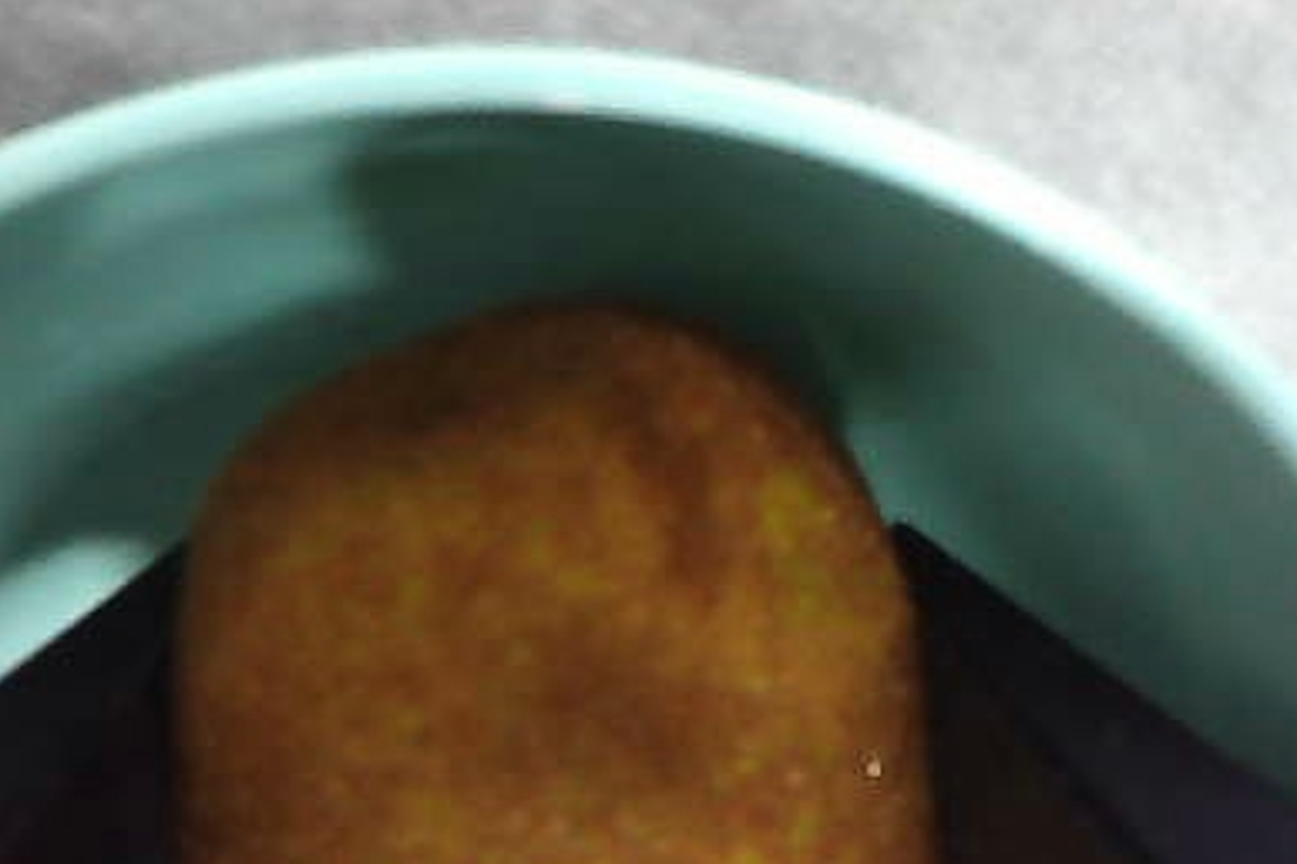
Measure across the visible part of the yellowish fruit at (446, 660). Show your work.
Real span ≈ 4.8 cm
Edges: (176, 660), (915, 660)
Apparent span = 915 - 176 = 739 px
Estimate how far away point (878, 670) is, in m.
0.096
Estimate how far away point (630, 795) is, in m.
0.087
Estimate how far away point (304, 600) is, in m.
0.093
